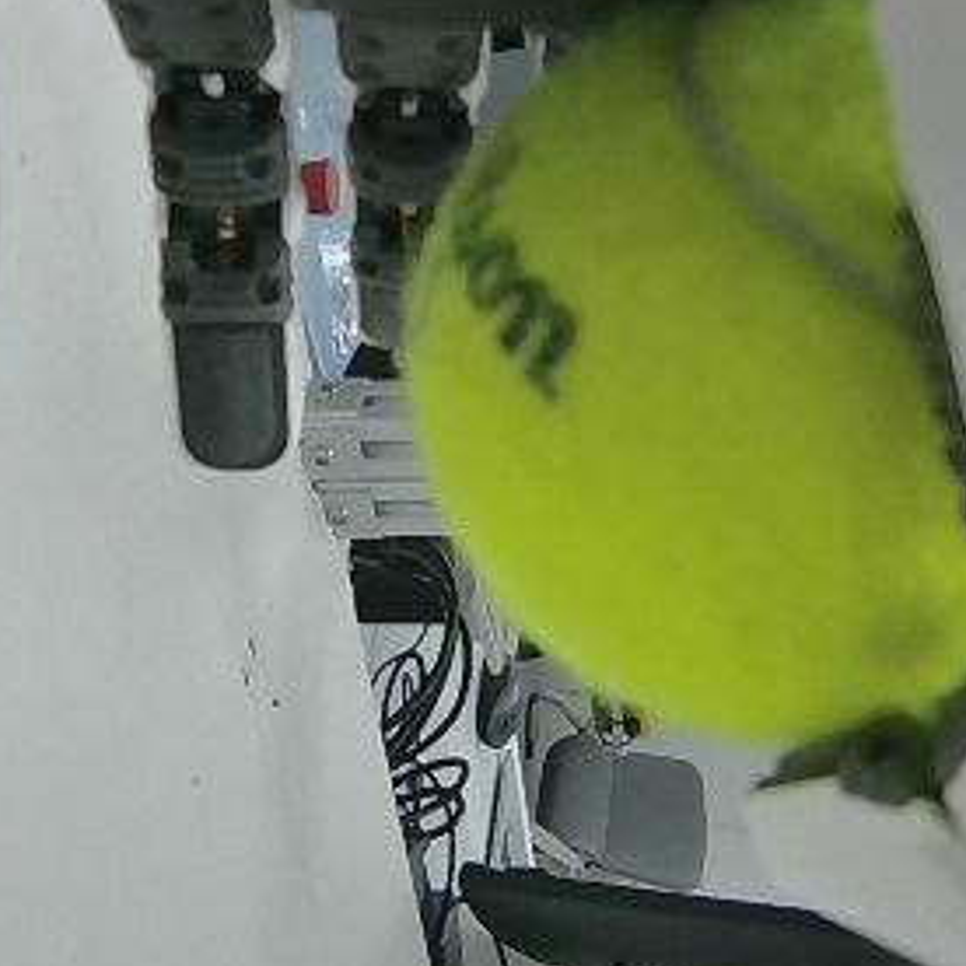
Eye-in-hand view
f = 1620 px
Prompt: teleop here, will the ball near (680,428) fit between the pads at 7.3cm open? (Y/N)
Response: Y

Prompt: How far does the camera sit from the ball near (680,428)? (in centimetres) No need to be exact. Number only.
Response: 10

